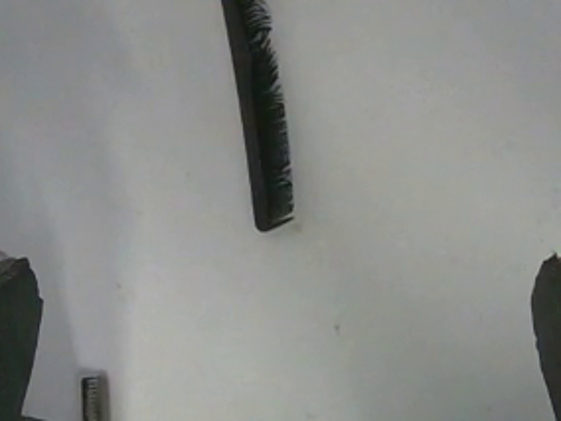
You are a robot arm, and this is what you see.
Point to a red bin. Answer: Not in frame
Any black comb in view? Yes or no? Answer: Yes
